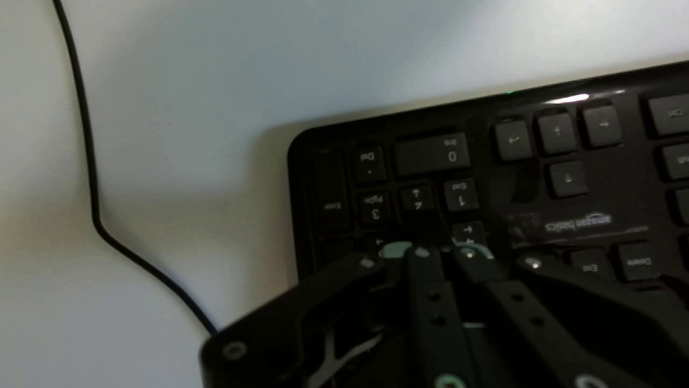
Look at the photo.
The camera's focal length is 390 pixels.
(1) What's the spatial distance between the surface at (409, 101) and the surface at (269, 238) in mm?
Solution: 99
(2) How far does the camera sit from the surface at (269, 238) in mm?
Solution: 201
(3) closer one? the surface at (330, 278) / the surface at (409, 101)
Solution: surface at (330, 278)
(4) How much more depth does the surface at (16, 346) have than the surface at (399, 191) in mm?
Solution: 36
(5) I need to know which is nearer the camera, the surface at (246, 199) or the surface at (577, 116).
Solution: surface at (577, 116)
(6) So how far is the surface at (16, 346) from the surface at (330, 278) in mm?
Solution: 209
